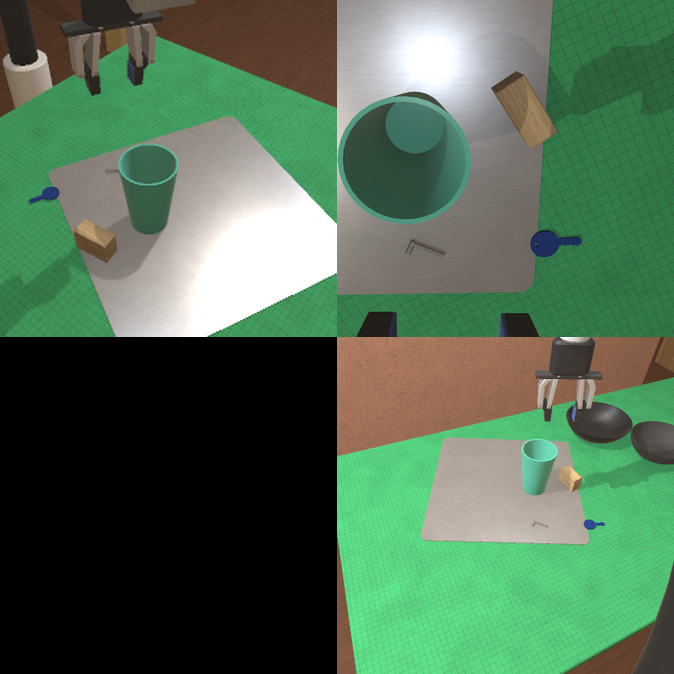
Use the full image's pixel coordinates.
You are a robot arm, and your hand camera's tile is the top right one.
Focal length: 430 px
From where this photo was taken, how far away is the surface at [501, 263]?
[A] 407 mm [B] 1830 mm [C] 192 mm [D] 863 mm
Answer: A
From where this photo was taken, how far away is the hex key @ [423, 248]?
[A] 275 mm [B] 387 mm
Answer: B
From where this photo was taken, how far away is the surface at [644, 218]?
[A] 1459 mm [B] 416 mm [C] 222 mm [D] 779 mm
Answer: B
